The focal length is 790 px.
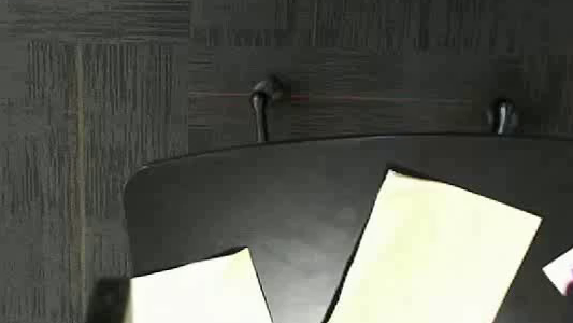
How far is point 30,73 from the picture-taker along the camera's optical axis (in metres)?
1.482

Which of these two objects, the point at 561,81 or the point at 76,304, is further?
the point at 76,304

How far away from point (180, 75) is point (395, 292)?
3.209 ft

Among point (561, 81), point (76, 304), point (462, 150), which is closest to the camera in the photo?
point (462, 150)

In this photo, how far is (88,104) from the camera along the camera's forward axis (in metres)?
1.485

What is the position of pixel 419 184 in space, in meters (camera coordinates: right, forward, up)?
(0.089, 0.548, -0.016)

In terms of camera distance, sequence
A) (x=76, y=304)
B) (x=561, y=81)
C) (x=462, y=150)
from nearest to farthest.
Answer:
1. (x=462, y=150)
2. (x=561, y=81)
3. (x=76, y=304)

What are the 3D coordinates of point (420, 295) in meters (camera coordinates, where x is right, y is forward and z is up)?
(0.093, 0.561, -0.094)

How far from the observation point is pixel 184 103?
4.832ft

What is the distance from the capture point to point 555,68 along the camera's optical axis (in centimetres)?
142.5

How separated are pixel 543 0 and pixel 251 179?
39.48 inches

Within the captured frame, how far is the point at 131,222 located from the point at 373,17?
953 millimetres

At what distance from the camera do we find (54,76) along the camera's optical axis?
148.1 cm

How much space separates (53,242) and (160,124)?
328mm

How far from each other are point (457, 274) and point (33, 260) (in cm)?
116.9

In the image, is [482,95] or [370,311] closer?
[370,311]

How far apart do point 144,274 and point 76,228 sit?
1.012m

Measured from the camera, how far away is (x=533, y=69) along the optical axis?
56.16 inches

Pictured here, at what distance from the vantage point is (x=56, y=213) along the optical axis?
1522 mm

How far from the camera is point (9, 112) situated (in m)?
1.496

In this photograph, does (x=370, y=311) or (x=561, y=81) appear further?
(x=561, y=81)

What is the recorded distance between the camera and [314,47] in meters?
1.443

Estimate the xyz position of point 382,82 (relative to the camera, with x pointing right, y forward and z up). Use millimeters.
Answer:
(166, 1446, 138)
